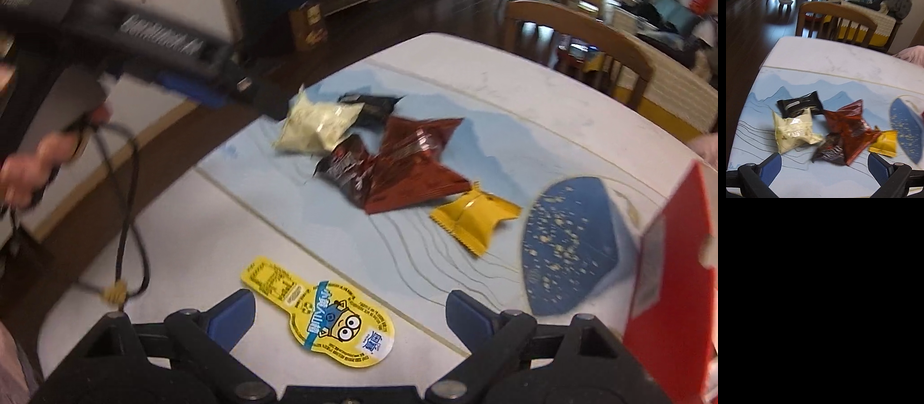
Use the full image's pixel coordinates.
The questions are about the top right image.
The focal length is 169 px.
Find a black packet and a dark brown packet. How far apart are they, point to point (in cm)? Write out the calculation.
Black packet: pixel (801, 105), depth ≈ 29.7 cm
Dark brown packet: pixel (830, 151), depth ≈ 25.4 cm
Gap in the image plane ≈ 8.9 cm
Depth gap = 29.7 − 25.4 = 4.3 cm
Distance = √(gap in the image plane² + depth gap²) = √(8.9² + 4.3²) = 9.9 cm
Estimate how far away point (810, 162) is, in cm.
26.6
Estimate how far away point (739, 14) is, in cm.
215.3
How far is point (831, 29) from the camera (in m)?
1.794
